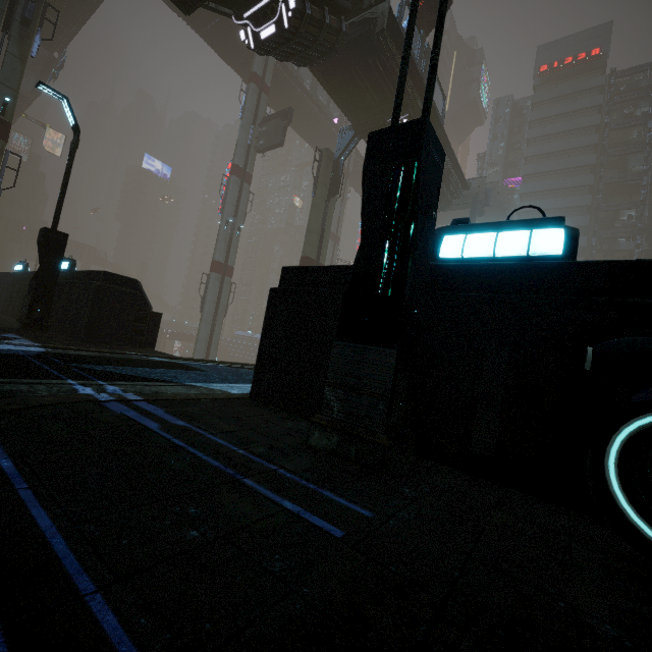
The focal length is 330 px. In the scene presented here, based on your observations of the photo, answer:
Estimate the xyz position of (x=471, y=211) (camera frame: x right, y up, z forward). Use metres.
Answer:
(14.86, 11.73, 33.38)

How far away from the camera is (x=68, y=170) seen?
9.64 m

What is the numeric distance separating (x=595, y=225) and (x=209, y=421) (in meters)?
58.7

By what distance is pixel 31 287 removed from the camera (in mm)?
9367

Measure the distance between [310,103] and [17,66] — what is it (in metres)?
28.6

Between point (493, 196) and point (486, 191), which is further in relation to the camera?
point (493, 196)

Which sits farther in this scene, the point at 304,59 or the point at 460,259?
the point at 304,59

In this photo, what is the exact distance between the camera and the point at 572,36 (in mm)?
49906

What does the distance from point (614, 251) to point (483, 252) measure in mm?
58187

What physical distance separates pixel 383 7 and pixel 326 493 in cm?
2162

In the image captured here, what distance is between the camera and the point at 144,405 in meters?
3.33

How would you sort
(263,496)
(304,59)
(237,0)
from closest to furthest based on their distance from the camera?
(263,496) < (237,0) < (304,59)

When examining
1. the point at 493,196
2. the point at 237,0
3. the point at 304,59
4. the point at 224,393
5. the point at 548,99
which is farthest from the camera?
the point at 548,99

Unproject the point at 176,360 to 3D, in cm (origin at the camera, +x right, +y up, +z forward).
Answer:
(-380, -87, 830)

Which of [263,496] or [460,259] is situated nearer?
[263,496]

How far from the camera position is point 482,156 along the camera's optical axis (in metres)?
57.8

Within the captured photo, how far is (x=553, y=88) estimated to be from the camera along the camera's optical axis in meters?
50.5

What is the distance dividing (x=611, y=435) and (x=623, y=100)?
6762cm

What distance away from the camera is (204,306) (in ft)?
93.6

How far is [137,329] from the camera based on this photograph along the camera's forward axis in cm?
978

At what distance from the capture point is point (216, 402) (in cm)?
407

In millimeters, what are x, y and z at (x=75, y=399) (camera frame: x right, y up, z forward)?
(-2330, -688, 3037)

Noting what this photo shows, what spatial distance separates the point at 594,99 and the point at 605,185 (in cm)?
1255
